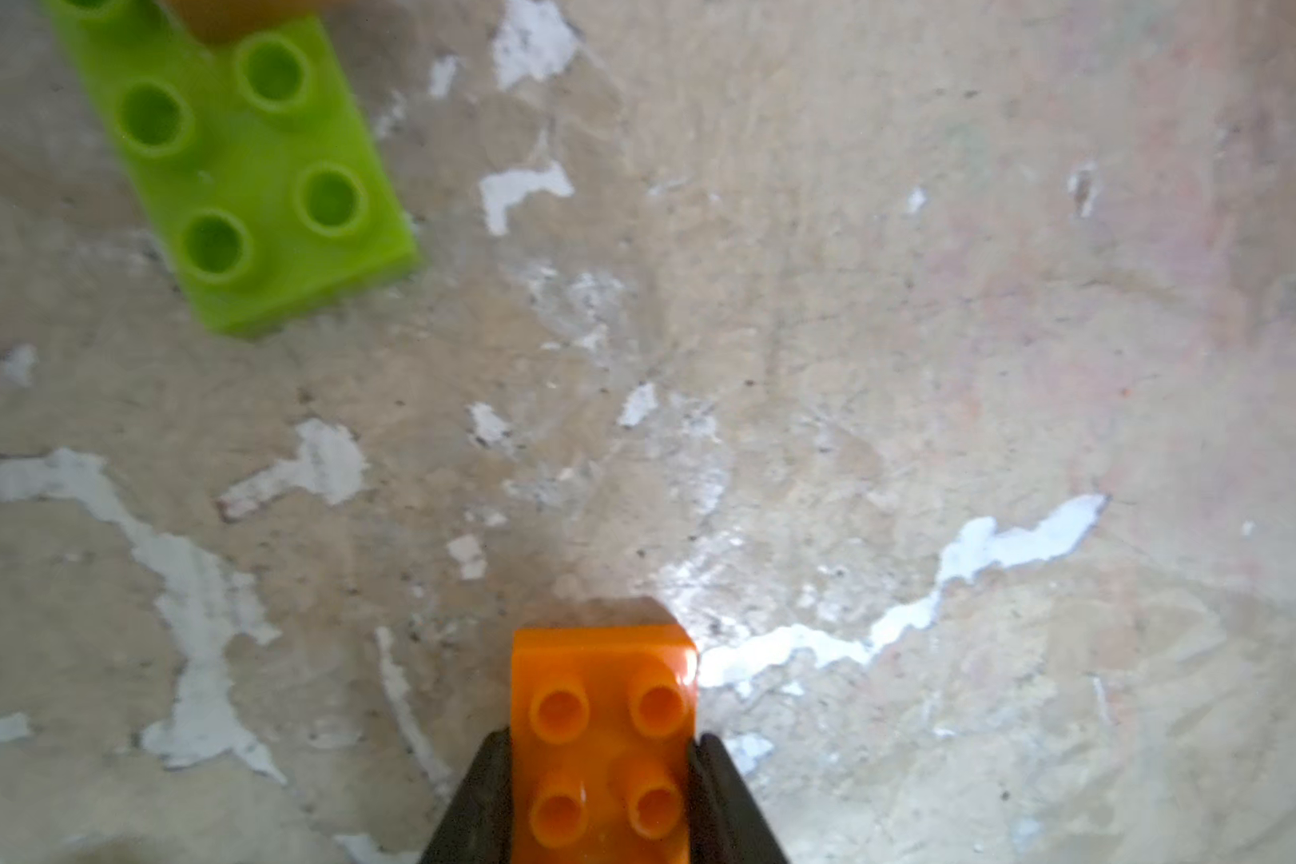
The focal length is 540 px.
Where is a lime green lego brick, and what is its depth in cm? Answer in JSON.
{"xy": [236, 129], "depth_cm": 7.3}
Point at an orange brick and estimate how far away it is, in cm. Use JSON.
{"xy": [605, 685], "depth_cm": 8.9}
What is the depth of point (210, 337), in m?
0.085
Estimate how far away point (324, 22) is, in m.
0.084
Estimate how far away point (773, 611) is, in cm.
10.5
